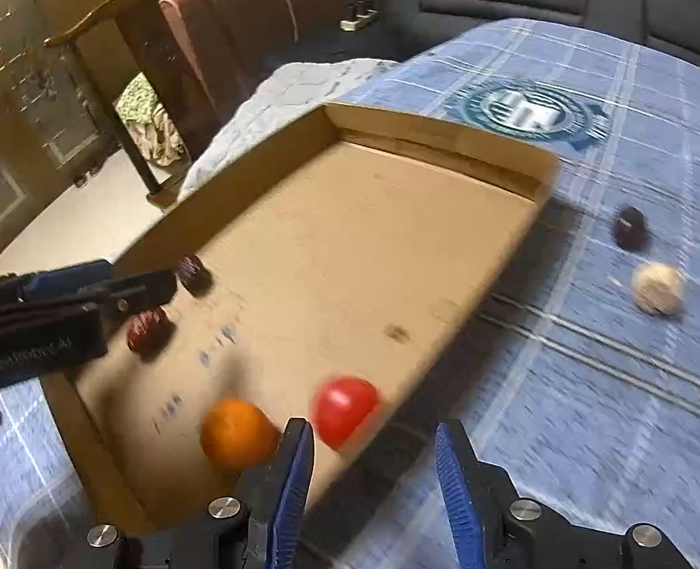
Of the two, the surface at (x=136, y=189) and the blue tablecloth at (x=610, y=446), the one nearest the camera is the blue tablecloth at (x=610, y=446).
The camera depth at the orange fruit at (x=238, y=433) is 157 millimetres.
The picture puts the red tomato at (x=344, y=406) at a depth of 159 millimetres.
Measured from the camera, the farther of the surface at (x=586, y=147) and the surface at (x=398, y=300) is the surface at (x=586, y=147).
A string stretched from the blue tablecloth at (x=610, y=446) to the surface at (x=586, y=147) would measure 239 millimetres.
